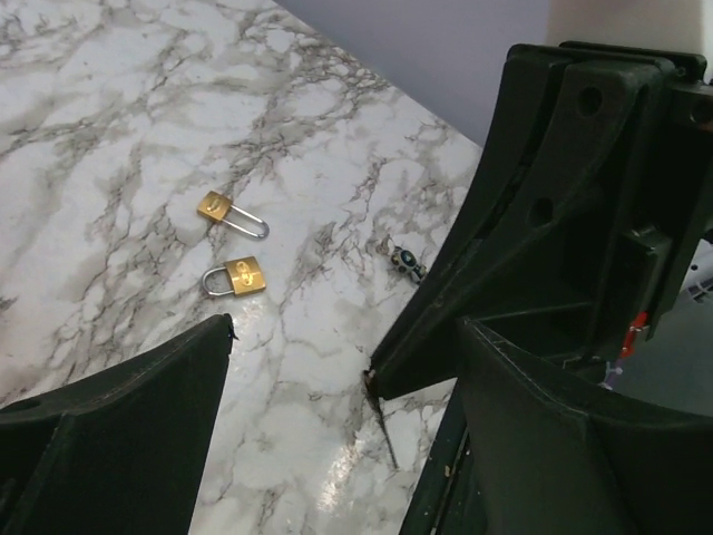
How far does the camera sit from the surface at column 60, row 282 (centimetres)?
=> 37.0 cm
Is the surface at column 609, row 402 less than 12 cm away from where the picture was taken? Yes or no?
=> yes
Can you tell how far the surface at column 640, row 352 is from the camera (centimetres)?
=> 59.1 cm
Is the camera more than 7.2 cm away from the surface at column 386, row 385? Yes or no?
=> yes
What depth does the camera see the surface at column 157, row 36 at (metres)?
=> 0.546 m
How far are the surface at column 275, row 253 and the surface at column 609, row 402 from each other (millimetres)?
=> 409 mm
